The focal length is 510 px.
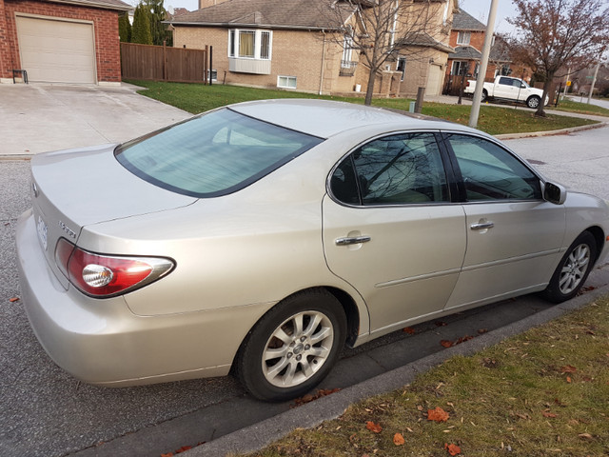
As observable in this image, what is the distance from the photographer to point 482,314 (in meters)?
4.47

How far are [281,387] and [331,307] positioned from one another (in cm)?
55

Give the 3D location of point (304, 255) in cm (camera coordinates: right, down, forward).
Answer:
(0, 14, 267)

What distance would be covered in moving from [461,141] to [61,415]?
10.0 feet

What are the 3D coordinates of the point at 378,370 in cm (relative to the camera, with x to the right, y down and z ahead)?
(50, 96, 346)

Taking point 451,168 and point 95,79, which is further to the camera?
point 95,79

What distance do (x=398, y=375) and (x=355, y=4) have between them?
14.6 meters

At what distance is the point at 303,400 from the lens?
3057 millimetres

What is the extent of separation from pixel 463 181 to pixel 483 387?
1377mm

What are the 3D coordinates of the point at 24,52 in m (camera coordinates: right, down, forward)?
(-10.58, -6.63, 19.38)

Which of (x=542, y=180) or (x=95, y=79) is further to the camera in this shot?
(x=95, y=79)

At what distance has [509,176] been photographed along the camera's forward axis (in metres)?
3.99

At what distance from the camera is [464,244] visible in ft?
11.3

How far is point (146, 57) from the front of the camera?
24922 mm

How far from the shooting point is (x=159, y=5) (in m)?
39.8

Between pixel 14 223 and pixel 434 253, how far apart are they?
4.43 metres

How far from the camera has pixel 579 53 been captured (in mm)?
23531

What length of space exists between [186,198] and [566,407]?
2418 millimetres

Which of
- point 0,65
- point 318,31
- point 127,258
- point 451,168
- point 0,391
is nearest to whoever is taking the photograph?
point 127,258

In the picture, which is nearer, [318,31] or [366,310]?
[366,310]

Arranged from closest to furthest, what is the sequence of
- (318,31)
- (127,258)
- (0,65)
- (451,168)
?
(127,258) < (451,168) < (0,65) < (318,31)

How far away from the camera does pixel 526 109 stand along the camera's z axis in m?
31.4

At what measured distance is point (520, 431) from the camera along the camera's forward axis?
2.69 meters
